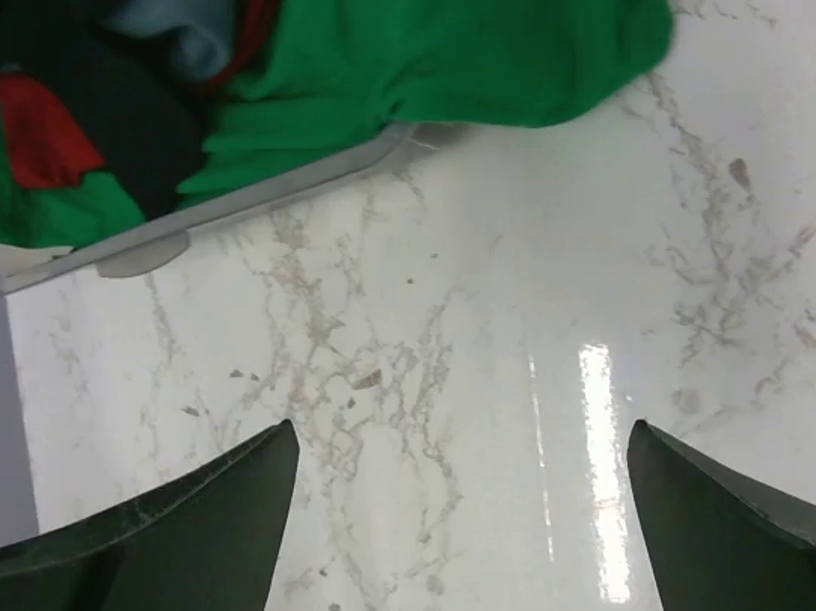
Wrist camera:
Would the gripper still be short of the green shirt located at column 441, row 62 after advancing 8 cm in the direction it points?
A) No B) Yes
B
